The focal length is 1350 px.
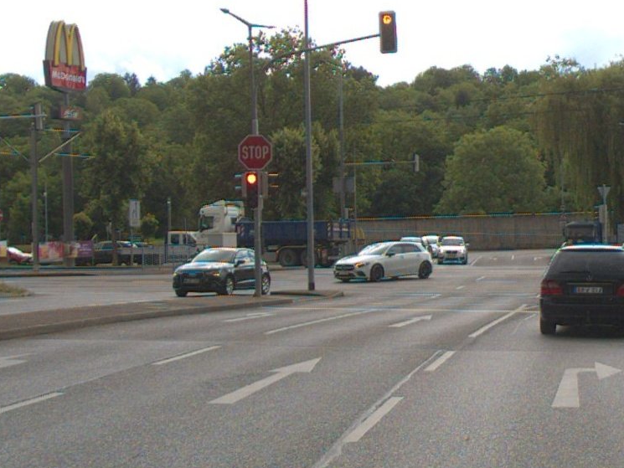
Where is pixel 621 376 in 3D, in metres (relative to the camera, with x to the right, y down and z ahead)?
(3.43, 1.51, 14.73)

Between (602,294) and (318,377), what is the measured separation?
25.5 feet

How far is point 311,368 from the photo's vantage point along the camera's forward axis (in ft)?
52.3

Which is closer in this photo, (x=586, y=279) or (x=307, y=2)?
(x=586, y=279)

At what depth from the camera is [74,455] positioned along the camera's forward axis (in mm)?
9622

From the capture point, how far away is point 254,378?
48.0ft

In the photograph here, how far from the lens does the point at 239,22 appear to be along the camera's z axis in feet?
208

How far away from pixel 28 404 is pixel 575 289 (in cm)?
1065

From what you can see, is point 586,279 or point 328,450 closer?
point 328,450

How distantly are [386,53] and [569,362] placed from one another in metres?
19.2

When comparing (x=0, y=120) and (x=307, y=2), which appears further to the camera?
(x=0, y=120)

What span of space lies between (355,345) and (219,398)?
681 cm

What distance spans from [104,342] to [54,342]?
76cm

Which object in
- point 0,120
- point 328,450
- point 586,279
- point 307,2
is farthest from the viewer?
point 0,120

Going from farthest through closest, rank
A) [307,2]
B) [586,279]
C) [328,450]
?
1. [307,2]
2. [586,279]
3. [328,450]

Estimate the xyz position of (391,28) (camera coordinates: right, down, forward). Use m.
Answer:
(2.04, -5.03, 34.78)

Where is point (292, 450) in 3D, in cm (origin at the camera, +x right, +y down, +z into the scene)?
(-13, 146, 971)

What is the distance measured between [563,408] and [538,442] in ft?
6.50

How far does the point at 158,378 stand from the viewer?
1483cm

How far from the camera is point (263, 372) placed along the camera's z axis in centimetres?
1526

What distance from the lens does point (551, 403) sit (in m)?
12.1

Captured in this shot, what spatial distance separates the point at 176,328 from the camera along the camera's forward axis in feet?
75.6

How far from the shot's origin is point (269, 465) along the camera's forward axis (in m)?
9.12
